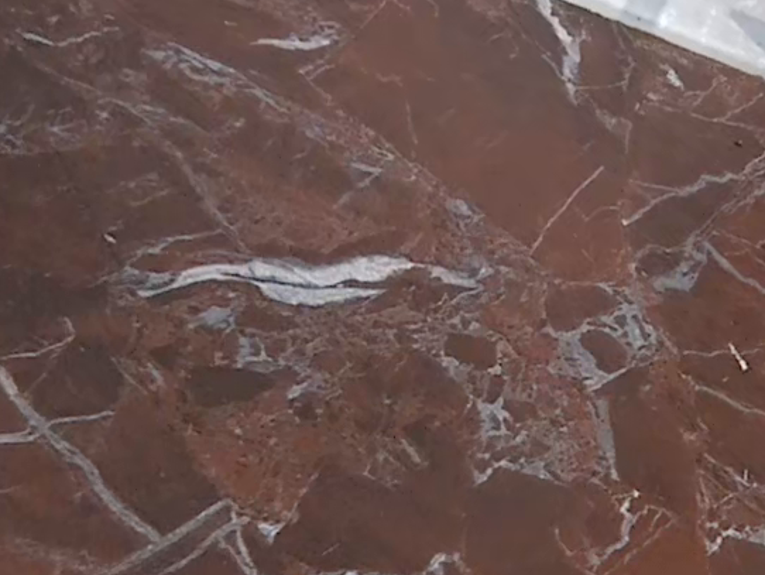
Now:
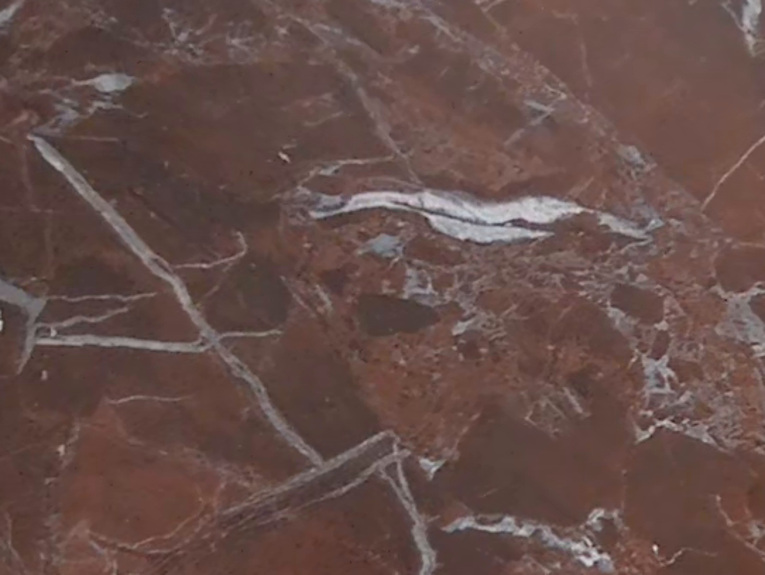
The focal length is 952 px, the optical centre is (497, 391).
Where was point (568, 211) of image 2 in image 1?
[399, 267]
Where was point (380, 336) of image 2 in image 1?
[214, 408]
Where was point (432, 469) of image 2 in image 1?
[271, 533]
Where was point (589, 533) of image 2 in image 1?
out of view
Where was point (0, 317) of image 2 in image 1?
out of view
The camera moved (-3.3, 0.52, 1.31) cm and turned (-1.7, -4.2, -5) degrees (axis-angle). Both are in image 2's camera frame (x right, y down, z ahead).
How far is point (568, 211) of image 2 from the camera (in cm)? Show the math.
Same point in image 1: (399, 267)
Lens distortion: small, but non-square pixels can throw off triangulation
Estimated depth ≈ 35.4 cm
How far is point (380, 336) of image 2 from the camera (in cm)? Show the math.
Same point in image 1: (214, 408)
Lens distortion: small
With the camera's turn undone = (214, 408) rotated by (1.7, 4.2, 5) degrees = (289, 358)
Disparity in x = 289 - 380 = -91 px
Pixels from centre = 289 - 497 = -208 px
Depth = (focal length * move right - pixels from centre * move ahead) / disparity = (952 * (-3.3) - (-208) * 1.31) / (-91) = (-3141.6 - (-272.48)) / (-91) = -2869.12 / (-91) = 31.5 cm
